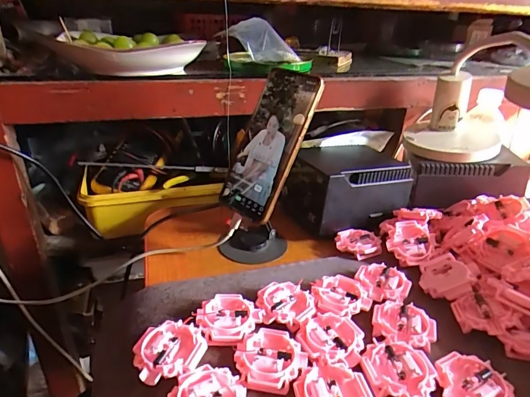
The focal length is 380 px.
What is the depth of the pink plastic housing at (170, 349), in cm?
30.4
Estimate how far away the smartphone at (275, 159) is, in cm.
41.7
